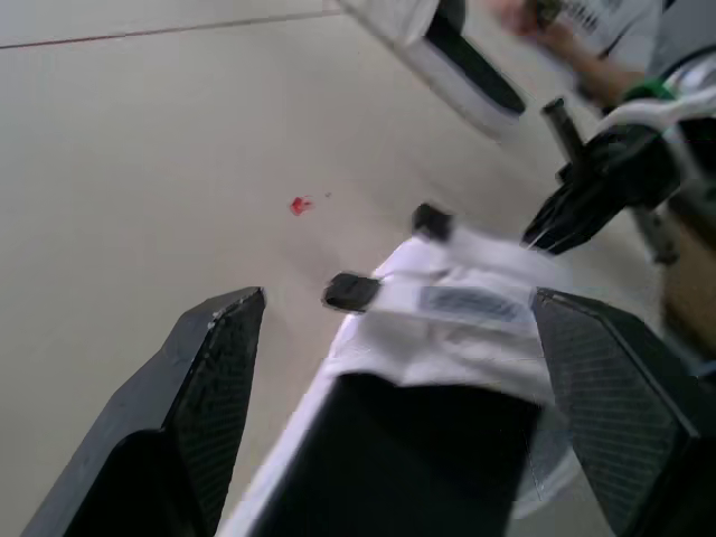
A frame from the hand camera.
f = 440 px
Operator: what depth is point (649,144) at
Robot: 23.3 cm
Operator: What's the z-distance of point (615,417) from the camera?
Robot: 6.9 cm
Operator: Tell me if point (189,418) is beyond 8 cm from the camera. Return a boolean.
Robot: False
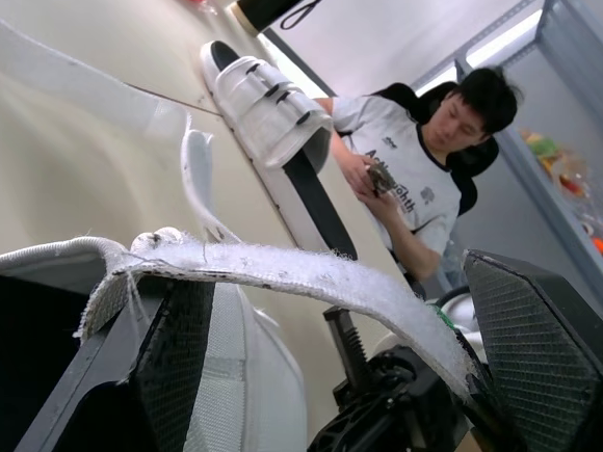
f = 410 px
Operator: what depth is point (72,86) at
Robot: 21.8 cm
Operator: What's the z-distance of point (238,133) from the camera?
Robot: 38.4 cm
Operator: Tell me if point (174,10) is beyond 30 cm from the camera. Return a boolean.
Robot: True
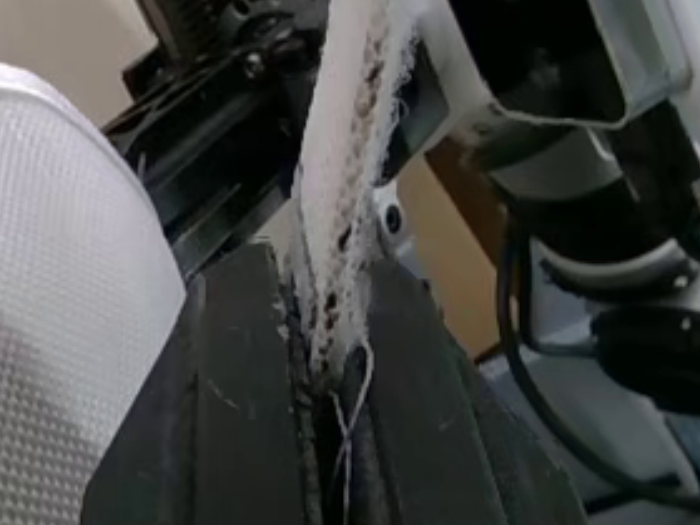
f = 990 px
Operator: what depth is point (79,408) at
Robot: 10.7 cm
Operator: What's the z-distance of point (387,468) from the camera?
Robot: 6.7 cm
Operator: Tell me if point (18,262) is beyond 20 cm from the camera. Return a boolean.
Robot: False
